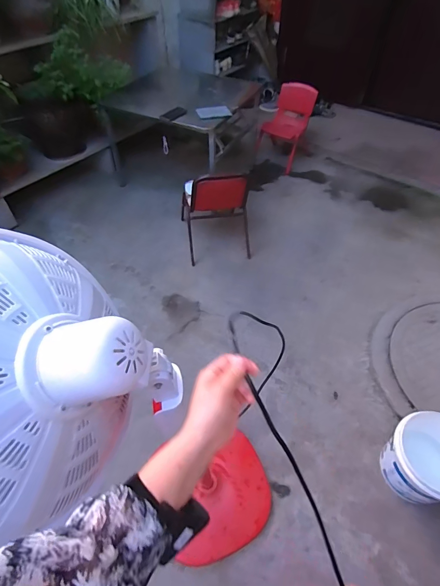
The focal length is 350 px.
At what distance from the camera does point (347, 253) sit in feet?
6.360

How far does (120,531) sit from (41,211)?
219.0cm

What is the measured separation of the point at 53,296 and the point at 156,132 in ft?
7.212

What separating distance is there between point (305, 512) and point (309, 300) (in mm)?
898

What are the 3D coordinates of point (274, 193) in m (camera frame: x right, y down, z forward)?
(0.373, -0.687, 2.389)

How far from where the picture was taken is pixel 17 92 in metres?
1.807

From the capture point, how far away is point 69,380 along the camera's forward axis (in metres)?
0.479

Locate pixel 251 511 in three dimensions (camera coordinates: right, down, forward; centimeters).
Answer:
(10.6, 73.0, 115.9)

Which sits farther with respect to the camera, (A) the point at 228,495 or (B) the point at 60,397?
(A) the point at 228,495

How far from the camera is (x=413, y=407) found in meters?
1.379

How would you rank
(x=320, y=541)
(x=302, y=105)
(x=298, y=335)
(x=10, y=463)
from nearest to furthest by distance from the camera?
(x=10, y=463) → (x=320, y=541) → (x=298, y=335) → (x=302, y=105)

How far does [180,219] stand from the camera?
85.27 inches

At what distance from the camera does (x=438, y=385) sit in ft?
4.677

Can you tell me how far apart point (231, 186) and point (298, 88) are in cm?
131.2

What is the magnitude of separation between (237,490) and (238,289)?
37.79 inches

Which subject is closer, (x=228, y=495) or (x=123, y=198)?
(x=228, y=495)

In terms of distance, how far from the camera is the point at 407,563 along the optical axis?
3.562 ft

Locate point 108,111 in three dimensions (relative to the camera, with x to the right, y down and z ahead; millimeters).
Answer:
(-668, -1084, 2076)

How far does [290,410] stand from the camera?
1.344 meters

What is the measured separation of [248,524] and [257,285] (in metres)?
1.049

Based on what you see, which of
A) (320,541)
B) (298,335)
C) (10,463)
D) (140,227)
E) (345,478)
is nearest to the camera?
(10,463)

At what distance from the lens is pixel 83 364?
486 mm

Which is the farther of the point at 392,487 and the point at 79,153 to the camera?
the point at 79,153
